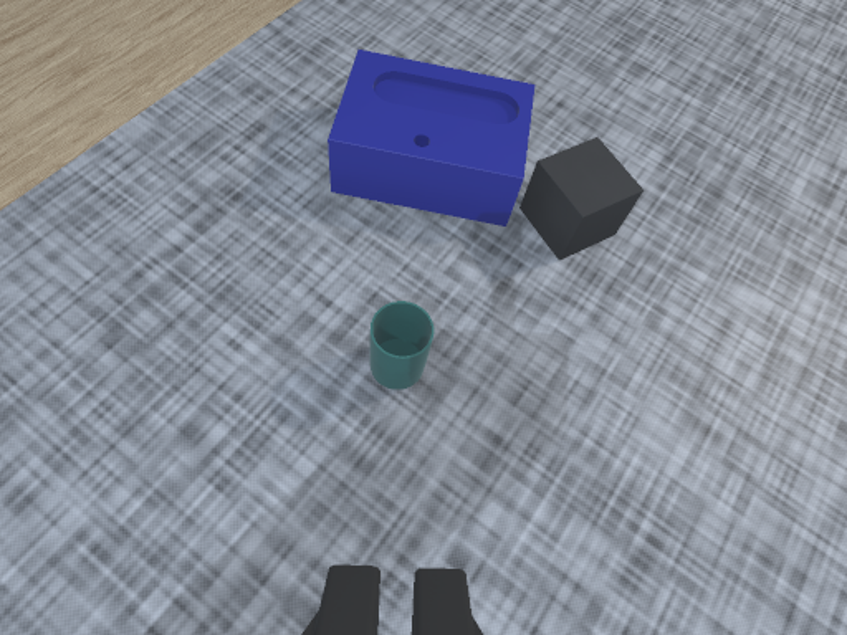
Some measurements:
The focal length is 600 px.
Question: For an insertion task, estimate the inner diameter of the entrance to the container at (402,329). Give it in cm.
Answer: 3.7

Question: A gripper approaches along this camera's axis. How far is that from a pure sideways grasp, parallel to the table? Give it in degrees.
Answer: 62

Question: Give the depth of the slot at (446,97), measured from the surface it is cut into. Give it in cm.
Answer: 0.7

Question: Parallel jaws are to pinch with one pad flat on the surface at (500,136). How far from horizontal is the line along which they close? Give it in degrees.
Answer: 90

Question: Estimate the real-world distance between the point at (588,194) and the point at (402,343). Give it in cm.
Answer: 17.1

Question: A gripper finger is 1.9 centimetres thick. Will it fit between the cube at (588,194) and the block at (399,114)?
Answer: No.

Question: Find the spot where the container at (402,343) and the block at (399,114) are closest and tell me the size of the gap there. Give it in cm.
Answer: 11.6

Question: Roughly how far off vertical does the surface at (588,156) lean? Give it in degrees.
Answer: 90

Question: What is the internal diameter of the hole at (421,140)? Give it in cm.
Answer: 1.2

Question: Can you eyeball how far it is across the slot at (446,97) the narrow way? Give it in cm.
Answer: 3.5

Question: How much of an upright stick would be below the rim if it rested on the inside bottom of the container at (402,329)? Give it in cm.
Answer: 5.1

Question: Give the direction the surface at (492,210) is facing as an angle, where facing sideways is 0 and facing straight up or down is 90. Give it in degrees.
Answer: 0

